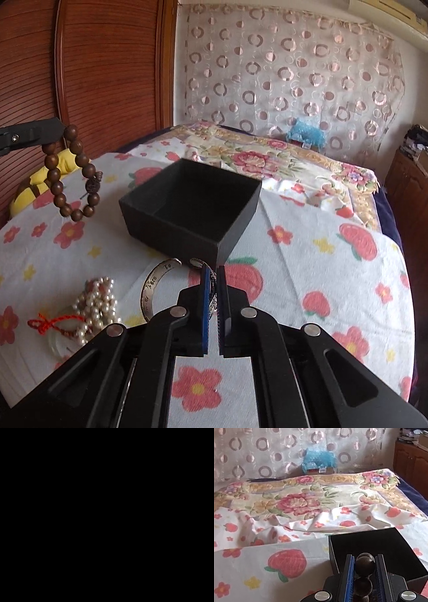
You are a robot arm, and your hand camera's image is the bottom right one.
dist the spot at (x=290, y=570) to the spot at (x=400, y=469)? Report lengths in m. 2.158 meters.
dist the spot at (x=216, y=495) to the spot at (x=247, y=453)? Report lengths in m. 0.901 meters.
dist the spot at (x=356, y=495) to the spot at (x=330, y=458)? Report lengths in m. 0.994 meters.
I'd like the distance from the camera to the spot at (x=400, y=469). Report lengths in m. 2.101 meters.
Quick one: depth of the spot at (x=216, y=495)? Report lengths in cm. 117.7 centimeters.
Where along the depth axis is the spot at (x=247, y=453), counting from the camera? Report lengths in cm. 189.8 centimeters.
